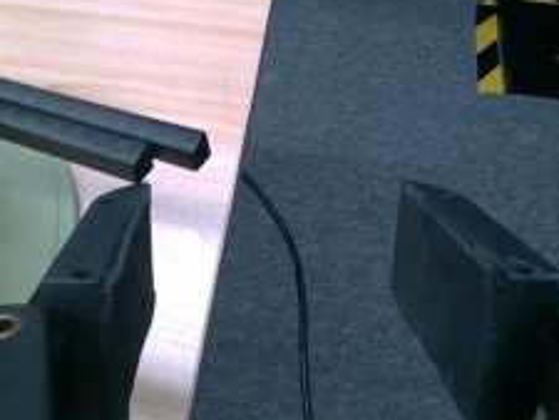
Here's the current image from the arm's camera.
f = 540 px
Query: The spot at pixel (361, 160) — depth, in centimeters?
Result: 104.2
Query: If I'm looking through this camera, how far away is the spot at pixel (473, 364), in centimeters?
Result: 7.8
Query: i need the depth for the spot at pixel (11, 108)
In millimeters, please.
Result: 110
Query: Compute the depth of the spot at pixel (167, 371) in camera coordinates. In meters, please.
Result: 0.153
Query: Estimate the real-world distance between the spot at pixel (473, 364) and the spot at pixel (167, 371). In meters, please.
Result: 0.098
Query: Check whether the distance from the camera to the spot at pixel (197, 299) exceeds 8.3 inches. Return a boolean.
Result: False
